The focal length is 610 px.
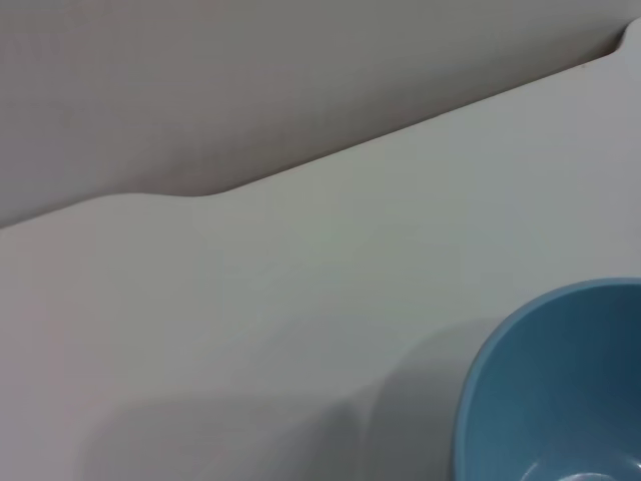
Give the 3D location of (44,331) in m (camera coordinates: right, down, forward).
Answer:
(-0.113, 0.037, 0.259)

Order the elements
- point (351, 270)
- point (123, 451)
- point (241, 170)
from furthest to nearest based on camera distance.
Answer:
point (241, 170) → point (351, 270) → point (123, 451)

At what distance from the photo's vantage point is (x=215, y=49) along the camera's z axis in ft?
0.93

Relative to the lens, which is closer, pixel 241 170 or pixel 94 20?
pixel 94 20

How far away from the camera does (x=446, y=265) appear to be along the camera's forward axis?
0.30 metres

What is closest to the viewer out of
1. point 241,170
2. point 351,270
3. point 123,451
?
point 123,451

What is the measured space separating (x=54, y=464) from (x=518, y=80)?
1.228 ft

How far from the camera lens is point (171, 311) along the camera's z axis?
0.887ft

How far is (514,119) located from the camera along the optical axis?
0.38 meters

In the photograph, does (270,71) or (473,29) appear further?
(473,29)

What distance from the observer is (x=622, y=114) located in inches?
15.27

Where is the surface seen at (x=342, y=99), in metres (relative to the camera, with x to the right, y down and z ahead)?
(0.016, -0.083, 0.354)

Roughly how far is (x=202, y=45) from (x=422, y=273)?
0.15 metres

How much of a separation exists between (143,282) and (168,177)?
71 millimetres

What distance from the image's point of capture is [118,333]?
261mm

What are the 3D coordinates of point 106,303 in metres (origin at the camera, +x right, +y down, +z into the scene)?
(-0.091, 0.026, 0.270)

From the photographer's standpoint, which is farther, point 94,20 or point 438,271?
point 438,271

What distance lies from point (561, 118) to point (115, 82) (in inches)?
10.39

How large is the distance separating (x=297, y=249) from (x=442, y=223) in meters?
0.08

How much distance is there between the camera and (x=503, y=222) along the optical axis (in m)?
0.32

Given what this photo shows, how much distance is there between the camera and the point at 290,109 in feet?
1.11

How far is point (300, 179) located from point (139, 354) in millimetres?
127

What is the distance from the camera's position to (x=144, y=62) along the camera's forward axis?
0.27 meters
